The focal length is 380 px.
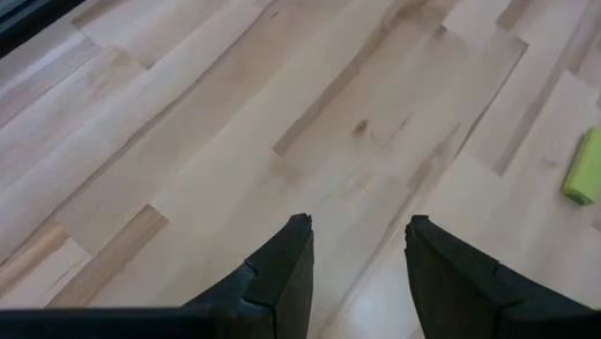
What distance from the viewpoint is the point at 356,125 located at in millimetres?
334

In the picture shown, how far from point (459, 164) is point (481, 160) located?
0.02 meters

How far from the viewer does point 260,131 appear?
327mm

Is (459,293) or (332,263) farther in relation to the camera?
(332,263)

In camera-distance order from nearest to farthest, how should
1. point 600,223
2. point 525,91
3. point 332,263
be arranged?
point 332,263 → point 600,223 → point 525,91

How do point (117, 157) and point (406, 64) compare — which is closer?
point (117, 157)

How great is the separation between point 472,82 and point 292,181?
205 mm

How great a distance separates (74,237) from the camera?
28.9cm

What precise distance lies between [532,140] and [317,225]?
0.22 meters

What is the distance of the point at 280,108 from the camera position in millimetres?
336

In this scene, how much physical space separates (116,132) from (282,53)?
0.16 meters

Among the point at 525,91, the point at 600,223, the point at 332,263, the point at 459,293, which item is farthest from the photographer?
the point at 525,91

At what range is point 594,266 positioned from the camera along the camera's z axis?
0.30 metres

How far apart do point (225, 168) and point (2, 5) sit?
0.24 m

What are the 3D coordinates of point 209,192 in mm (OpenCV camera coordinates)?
(-72, 18, 306)

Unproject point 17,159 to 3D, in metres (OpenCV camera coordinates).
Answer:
(-0.221, -0.008, 0.307)

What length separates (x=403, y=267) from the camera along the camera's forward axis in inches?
11.57

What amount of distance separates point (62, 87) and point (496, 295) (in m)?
0.37

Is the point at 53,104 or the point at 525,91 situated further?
the point at 525,91

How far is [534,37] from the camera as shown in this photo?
0.38 meters

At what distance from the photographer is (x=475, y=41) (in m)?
0.38

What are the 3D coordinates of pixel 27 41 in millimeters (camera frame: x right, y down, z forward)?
(-240, -113, 343)

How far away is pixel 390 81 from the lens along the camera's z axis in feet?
1.16
